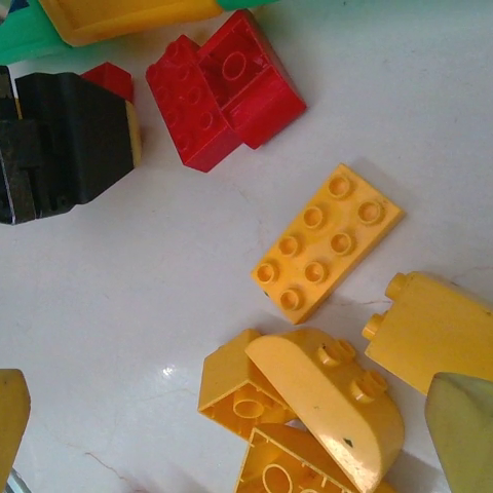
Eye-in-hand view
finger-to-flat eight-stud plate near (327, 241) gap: 4 inches
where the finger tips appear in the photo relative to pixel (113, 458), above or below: Above
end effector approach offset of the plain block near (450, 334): 1 inch
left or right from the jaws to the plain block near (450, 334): Right
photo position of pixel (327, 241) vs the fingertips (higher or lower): Higher
